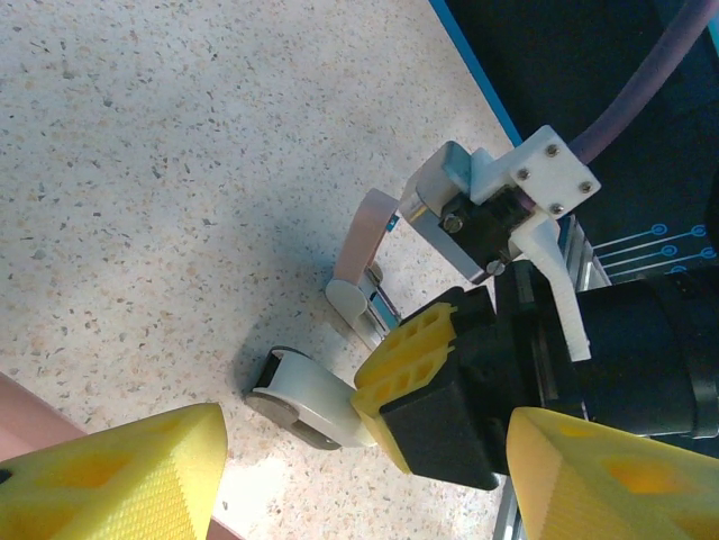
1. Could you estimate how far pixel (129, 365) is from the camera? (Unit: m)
around 0.176 meters
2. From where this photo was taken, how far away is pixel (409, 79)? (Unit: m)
around 0.392 meters
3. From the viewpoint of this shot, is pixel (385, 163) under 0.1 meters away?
no
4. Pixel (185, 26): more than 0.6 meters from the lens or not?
no
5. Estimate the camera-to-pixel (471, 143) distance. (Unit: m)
around 0.447 meters
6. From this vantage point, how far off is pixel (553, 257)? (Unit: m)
around 0.138 meters
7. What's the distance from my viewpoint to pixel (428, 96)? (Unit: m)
around 0.409 meters
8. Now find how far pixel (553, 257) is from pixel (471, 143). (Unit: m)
around 0.337 meters
